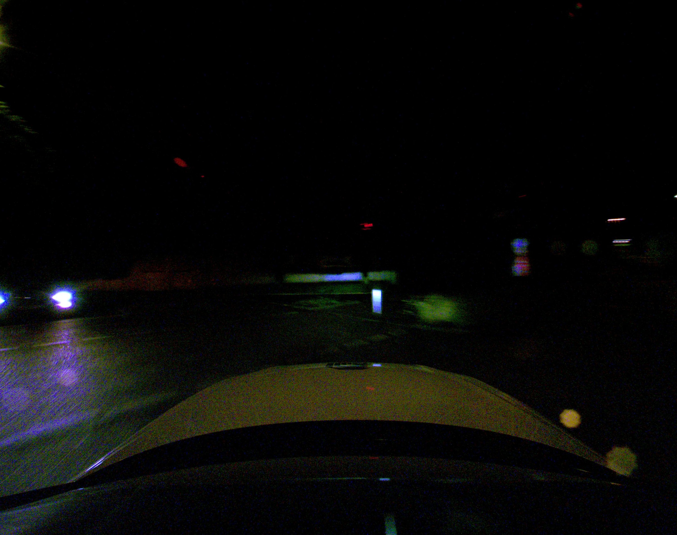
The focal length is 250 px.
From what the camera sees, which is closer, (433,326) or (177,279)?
(433,326)

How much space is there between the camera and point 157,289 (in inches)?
1049

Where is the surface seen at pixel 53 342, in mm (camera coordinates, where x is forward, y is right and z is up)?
(5640, -6449, -1685)

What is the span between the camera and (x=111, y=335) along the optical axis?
6.21 metres

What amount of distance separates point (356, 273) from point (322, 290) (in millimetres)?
12187

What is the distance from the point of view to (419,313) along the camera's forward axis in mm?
8269

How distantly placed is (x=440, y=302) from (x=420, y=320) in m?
1.04

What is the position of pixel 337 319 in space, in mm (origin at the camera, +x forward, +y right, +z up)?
(7546, -162, -1581)

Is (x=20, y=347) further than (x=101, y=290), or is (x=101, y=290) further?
(x=101, y=290)

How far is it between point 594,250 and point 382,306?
33892 millimetres

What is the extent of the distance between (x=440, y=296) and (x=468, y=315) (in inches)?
50.6

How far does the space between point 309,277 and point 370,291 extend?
12.7m

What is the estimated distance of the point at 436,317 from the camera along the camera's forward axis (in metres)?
6.55

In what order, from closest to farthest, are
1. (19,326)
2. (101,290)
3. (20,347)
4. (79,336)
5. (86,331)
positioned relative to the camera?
(20,347)
(79,336)
(86,331)
(19,326)
(101,290)

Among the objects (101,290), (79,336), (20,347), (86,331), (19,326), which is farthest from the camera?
(101,290)

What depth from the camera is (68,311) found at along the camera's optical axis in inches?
321

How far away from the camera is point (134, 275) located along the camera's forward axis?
26.2m

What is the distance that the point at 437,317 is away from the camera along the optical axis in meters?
6.52

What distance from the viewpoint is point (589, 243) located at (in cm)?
3230

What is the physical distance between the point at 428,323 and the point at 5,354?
8.76 metres

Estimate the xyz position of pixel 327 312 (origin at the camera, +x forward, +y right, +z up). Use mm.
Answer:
(8797, -559, -1601)

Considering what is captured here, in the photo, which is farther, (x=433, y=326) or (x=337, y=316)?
(x=337, y=316)

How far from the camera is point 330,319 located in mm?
7733
